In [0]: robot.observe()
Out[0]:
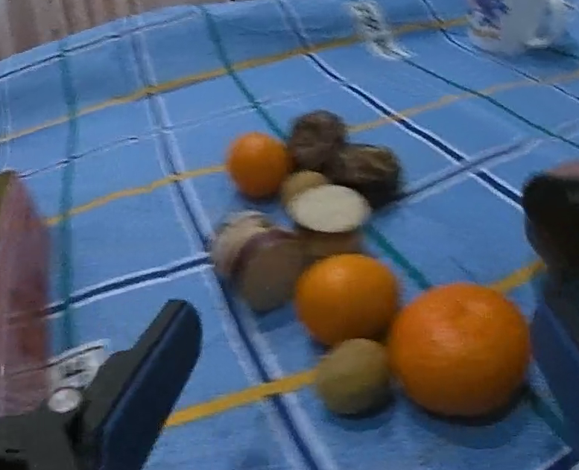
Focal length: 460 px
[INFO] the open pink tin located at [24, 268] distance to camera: 19.3 cm
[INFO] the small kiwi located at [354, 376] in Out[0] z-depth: 14.1 cm
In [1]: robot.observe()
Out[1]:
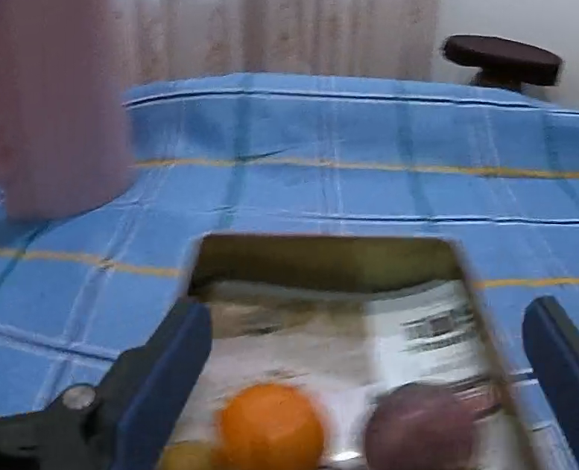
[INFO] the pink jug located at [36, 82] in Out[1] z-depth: 29.4 cm
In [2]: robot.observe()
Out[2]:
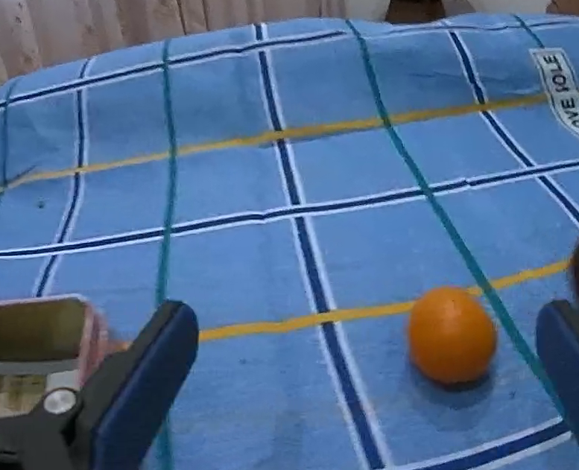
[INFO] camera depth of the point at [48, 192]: 31.1 cm
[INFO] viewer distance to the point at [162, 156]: 32.0 cm
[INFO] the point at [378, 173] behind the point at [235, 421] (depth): 10.9 cm
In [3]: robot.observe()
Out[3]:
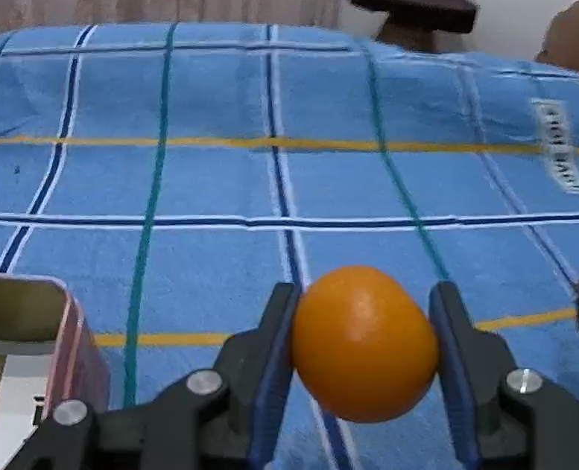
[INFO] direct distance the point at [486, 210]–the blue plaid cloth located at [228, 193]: 16.4 cm
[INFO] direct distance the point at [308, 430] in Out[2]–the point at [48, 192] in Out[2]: 26.0 cm
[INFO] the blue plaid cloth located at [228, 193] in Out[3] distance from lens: 27.3 cm
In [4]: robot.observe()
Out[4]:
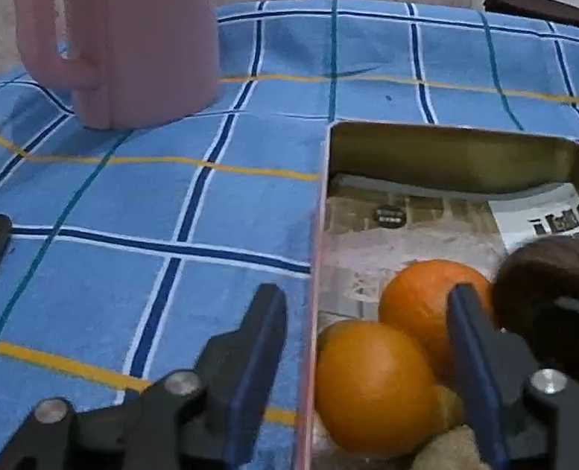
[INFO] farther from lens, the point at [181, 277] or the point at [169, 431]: The point at [181, 277]
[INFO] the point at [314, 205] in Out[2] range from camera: 26.5 cm
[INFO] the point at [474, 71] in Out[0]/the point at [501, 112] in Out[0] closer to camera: The point at [501, 112] in Out[0]
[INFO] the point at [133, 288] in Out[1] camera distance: 27.8 cm
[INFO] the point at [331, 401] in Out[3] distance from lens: 9.9 cm
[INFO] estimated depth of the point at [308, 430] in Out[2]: 16.5 cm
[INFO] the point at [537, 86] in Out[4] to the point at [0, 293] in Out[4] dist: 45.9 cm
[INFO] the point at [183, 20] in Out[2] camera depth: 136.2 cm
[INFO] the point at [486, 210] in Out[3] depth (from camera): 27.5 cm
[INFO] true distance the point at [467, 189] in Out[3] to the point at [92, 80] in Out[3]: 28.6 cm
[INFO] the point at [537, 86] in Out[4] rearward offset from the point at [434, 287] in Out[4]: 21.8 cm
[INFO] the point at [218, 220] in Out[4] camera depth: 24.2 cm
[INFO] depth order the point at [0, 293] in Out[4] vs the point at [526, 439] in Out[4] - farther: The point at [0, 293] in Out[4]
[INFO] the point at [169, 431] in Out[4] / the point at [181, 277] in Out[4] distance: 14.6 cm
